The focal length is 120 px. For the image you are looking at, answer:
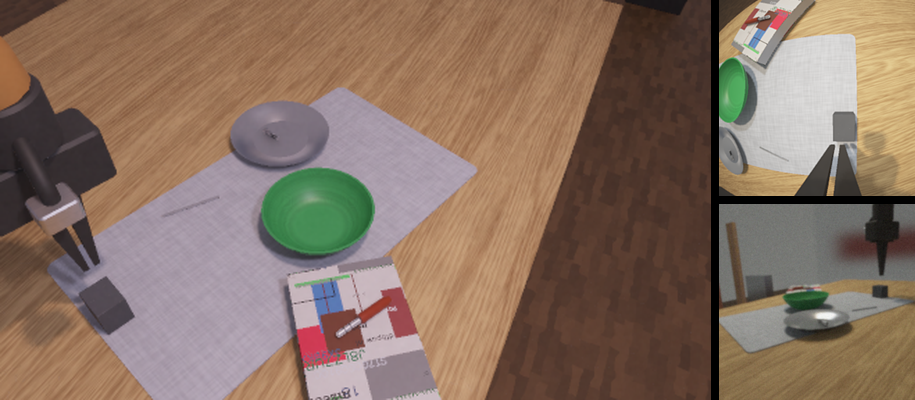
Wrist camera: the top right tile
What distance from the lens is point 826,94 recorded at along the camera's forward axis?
20.9 centimetres

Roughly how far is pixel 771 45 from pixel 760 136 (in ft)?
0.63

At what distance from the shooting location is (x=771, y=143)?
0.782ft

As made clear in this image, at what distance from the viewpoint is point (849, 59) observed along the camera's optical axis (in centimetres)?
20.0

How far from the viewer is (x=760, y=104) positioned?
0.793 feet

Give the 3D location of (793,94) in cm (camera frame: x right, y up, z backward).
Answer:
(-4.5, 0.7, -22.4)

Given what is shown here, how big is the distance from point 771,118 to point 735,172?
0.23 m

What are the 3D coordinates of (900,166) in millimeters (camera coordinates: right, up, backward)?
(169, -144, -177)

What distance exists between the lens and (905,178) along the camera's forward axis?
17.3 cm

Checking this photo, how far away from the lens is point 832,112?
0.680 feet

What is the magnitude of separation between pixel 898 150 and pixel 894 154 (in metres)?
0.01

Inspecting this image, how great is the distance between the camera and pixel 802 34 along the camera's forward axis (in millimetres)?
223

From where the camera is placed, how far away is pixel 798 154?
22.4 cm

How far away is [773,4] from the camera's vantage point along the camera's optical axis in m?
0.20

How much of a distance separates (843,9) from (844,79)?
6.11 inches

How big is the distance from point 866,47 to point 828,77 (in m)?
0.09

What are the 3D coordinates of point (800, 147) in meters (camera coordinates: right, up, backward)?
(-0.035, -0.094, -0.222)
